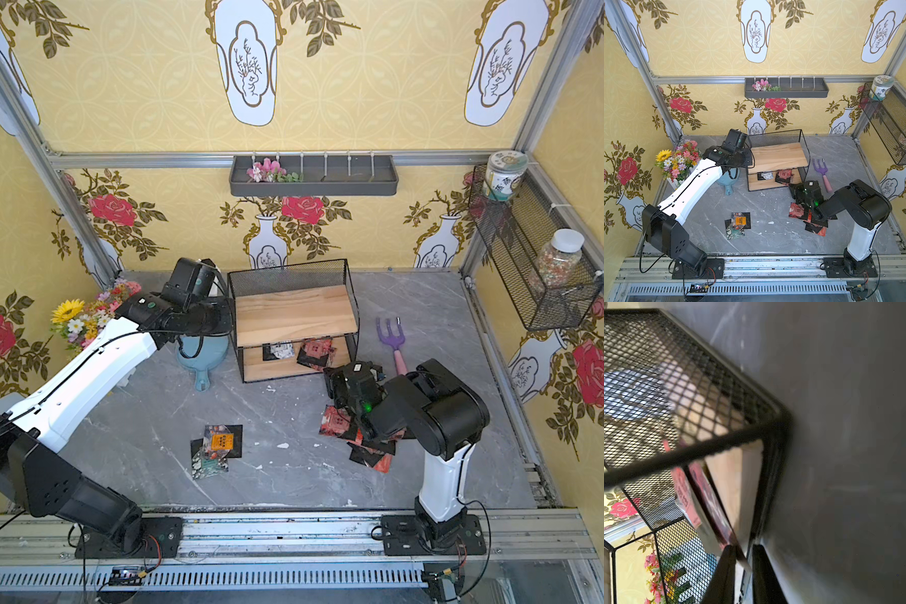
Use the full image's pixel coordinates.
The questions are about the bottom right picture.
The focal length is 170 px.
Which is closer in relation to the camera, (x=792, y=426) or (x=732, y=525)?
(x=792, y=426)

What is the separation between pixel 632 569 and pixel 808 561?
32.99 inches

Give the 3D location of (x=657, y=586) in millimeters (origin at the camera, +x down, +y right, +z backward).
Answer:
(329, -260, -441)

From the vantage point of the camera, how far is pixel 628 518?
68.7cm

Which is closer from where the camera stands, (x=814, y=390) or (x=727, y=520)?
(x=814, y=390)

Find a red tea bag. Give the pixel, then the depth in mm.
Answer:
(714, 510), 97 mm

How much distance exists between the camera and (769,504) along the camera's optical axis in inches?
3.09

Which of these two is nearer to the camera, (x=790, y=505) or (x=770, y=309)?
(x=770, y=309)

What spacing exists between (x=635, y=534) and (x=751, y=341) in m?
0.881

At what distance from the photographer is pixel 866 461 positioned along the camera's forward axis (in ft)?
0.123

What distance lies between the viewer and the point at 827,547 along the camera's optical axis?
0.055 metres

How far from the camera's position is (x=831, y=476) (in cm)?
4.6

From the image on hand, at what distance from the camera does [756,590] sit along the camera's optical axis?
0.062 meters

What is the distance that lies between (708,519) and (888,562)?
3.68 inches

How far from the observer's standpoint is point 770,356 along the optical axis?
2.02 inches

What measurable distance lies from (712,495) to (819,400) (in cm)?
7.1

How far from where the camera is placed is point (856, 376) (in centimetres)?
3.4

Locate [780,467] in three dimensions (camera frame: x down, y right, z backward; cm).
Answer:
(0.5, 0.9, -6.3)
